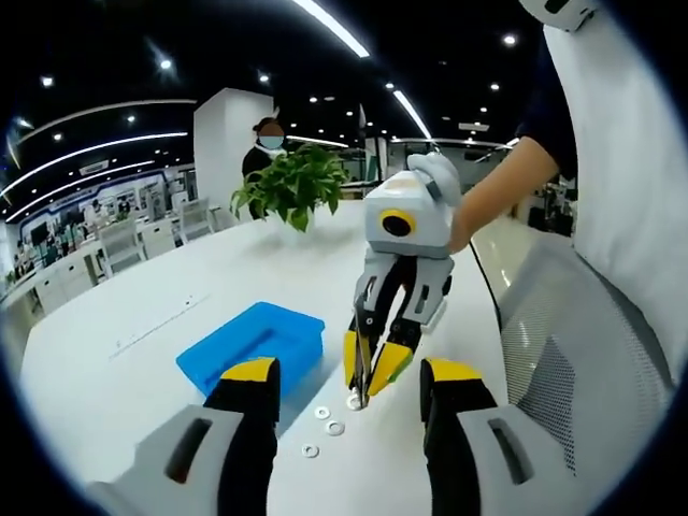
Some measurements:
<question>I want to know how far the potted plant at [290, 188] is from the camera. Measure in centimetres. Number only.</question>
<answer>60</answer>
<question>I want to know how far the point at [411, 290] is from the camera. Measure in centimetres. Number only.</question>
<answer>19</answer>
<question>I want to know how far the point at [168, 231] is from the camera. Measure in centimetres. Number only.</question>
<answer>196</answer>
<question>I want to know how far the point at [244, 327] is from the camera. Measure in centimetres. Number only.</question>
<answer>29</answer>
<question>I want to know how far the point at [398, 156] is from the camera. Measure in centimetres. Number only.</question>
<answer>545</answer>
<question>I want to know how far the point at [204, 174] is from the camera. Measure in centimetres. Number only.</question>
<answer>290</answer>
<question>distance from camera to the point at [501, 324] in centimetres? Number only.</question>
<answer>32</answer>
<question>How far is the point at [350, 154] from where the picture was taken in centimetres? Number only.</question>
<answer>553</answer>
